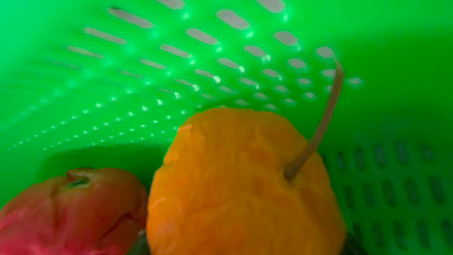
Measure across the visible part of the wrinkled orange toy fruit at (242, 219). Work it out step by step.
Physical size ≈ 5.3 cm
Opposite edges: (148, 240), (336, 199)
Size in pixels = sqrt((336 - 148)^2 + (240 - 199)^2) = 192 px
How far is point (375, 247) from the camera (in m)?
0.093
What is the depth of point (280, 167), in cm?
7.4
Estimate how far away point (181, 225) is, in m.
0.071
